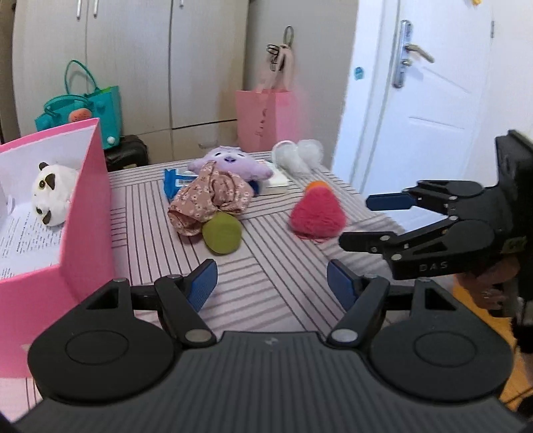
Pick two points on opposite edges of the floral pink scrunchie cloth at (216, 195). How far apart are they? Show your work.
True span ≈ 8.1 cm
Endpoints: (180, 233), (236, 175)
Span in the image = √((236 − 180)² + (233 − 175)²) = 81 px
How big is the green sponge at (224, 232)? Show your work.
True span ≈ 3.9 cm
Endpoints: (209, 248), (237, 220)
Span in the image = √((237 − 209)² + (248 − 220)²) = 40 px
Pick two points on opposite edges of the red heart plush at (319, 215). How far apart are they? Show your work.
True span ≈ 5.4 cm
Endpoints: (305, 234), (335, 197)
Span in the image = √((335 − 305)² + (234 − 197)²) = 48 px
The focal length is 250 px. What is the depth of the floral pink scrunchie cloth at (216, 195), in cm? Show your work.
Distance = focal length × true span / span in the image = 250 × 8.1 / 81 = 25.0 cm
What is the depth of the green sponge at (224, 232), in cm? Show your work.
Distance = focal length × true span / span in the image = 250 × 3.9 / 40 = 24.4 cm
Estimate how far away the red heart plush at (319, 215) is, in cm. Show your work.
Distance = focal length × true span / span in the image = 250 × 5.4 / 48 = 28.1 cm
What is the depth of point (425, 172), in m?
0.90
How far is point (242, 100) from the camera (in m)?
0.91
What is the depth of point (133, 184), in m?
0.34
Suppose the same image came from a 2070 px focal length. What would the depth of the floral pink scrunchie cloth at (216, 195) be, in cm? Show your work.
Distance = focal length × true span / span in the image = 2070 × 8.1 / 81 = 207.0 cm
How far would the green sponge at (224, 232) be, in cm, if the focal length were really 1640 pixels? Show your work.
Distance = focal length × true span / span in the image = 1640 × 3.9 / 40 = 159.9 cm
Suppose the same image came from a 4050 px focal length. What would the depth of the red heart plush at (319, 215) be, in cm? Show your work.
Distance = focal length × true span / span in the image = 4050 × 5.4 / 48 = 455.6 cm
